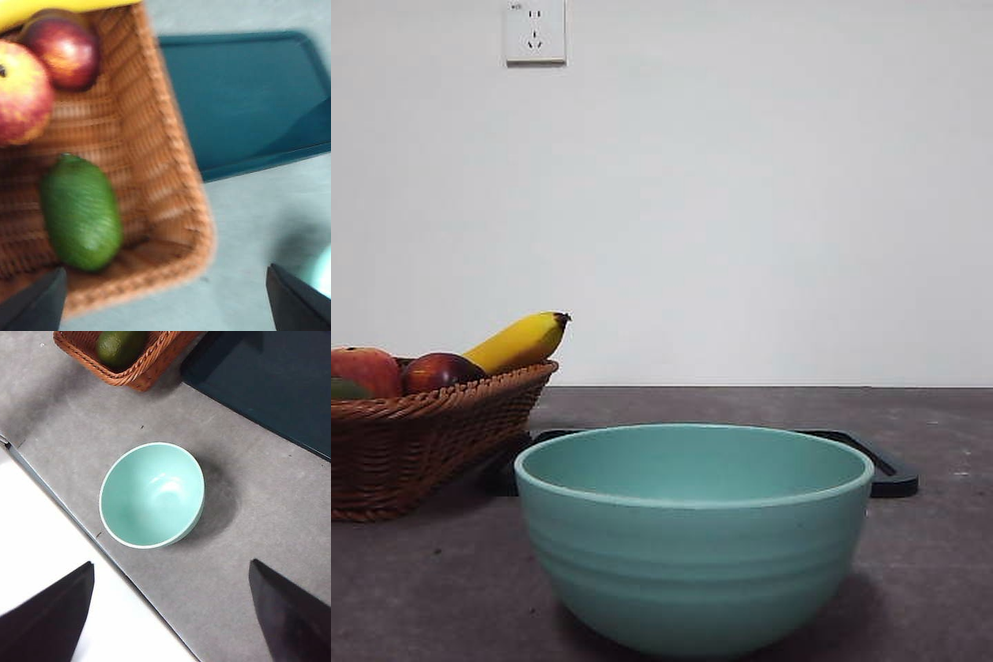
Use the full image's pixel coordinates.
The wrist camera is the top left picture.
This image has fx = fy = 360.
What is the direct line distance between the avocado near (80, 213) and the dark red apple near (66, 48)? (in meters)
Best guess: 0.13m.

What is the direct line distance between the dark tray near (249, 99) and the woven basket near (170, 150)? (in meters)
Best guess: 0.16m.

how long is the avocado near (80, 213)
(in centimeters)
around 9cm

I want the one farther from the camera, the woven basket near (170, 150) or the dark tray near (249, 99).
Probably the dark tray.

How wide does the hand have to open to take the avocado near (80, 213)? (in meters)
Around 0.05m, I'd say.

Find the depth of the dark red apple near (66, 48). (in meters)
Roughly 0.27m.

